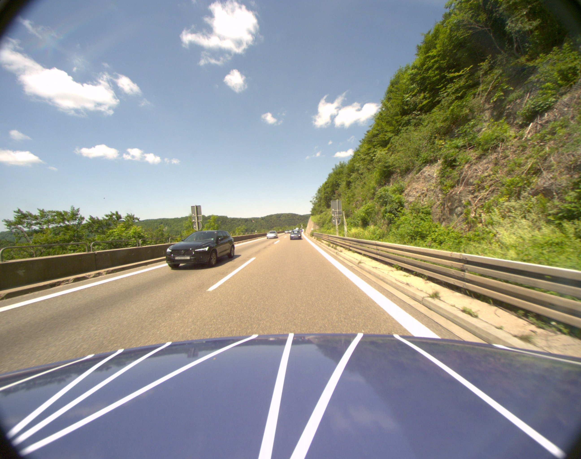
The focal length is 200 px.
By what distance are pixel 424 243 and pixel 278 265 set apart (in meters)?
6.57

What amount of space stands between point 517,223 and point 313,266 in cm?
664

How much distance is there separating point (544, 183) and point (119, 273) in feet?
48.1

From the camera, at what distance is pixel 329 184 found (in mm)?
54070

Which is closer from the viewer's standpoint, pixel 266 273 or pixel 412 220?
pixel 266 273

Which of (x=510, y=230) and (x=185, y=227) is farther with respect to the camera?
(x=185, y=227)

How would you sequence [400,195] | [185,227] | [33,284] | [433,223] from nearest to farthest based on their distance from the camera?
1. [33,284]
2. [433,223]
3. [400,195]
4. [185,227]

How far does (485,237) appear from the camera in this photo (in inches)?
269

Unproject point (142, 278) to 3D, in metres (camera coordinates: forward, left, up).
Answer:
(7.54, 5.50, -1.74)

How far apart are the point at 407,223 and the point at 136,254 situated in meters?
13.6

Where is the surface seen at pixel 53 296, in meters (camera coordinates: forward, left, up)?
(5.62, 6.56, -1.79)

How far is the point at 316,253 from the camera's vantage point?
13.5m

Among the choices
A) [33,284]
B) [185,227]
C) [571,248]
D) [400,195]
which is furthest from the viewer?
[185,227]

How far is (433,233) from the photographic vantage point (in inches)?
357

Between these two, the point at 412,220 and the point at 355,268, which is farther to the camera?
the point at 412,220

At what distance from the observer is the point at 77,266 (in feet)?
24.0

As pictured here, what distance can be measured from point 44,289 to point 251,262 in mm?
6875

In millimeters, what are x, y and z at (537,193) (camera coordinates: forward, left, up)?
(5730, -6910, 1075)

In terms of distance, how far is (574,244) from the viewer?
401cm

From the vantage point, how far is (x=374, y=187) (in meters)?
19.2

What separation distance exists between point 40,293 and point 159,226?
21460mm

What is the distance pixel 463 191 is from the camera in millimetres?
8809

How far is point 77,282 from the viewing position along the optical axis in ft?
21.9
